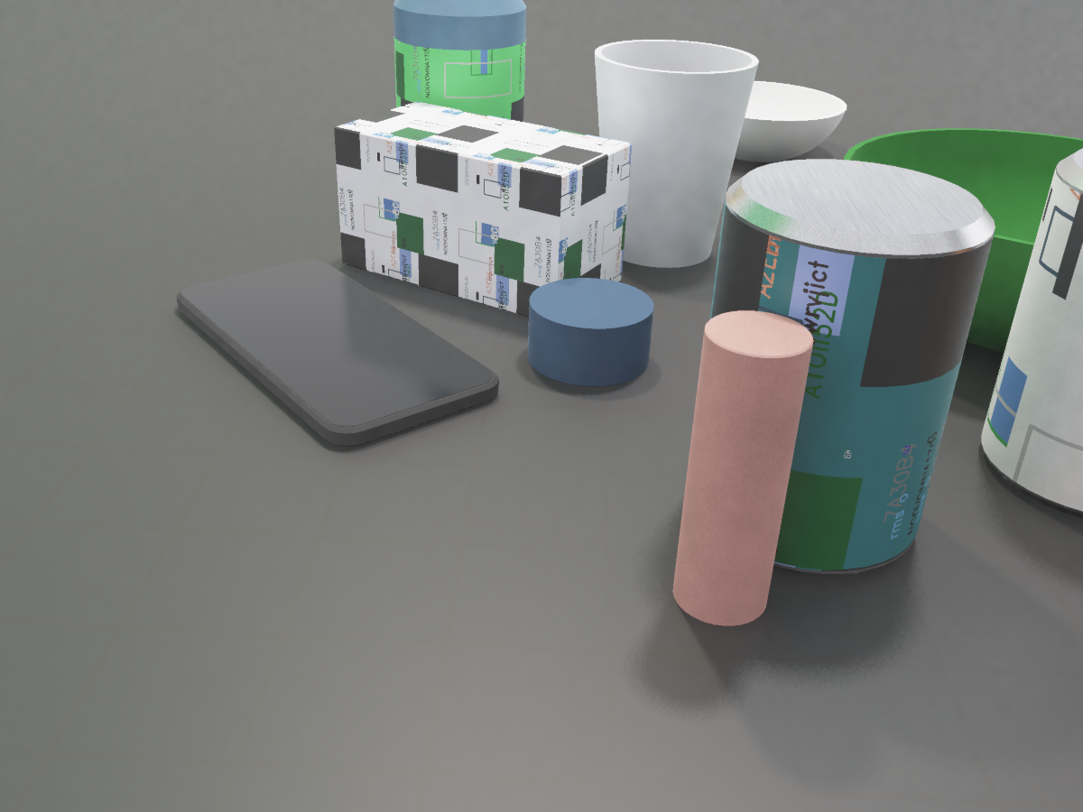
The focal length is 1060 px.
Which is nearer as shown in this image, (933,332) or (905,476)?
(933,332)

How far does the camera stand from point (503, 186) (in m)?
0.46

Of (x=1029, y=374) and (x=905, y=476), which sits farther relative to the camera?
(x=1029, y=374)

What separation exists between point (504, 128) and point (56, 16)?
786 millimetres

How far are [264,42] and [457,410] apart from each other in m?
0.72

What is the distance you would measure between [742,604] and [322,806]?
12.6cm

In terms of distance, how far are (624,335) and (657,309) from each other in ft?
0.27

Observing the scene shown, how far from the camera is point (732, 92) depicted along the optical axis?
494 millimetres

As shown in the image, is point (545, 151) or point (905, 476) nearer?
point (905, 476)

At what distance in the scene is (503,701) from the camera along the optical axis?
27.4cm

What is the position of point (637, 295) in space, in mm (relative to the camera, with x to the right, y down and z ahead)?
(40, -46, 442)

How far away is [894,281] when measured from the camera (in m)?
0.27

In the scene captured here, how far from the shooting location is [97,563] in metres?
0.32

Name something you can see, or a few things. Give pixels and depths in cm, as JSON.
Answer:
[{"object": "box", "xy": [479, 202], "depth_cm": 46.8}, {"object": "cap", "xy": [589, 331], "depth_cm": 41.3}]

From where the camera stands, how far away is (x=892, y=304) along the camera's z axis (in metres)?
0.28

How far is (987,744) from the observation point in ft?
0.88

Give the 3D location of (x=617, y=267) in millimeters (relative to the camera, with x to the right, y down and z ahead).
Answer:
(37, -67, 514)

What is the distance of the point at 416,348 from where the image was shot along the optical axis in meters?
0.43
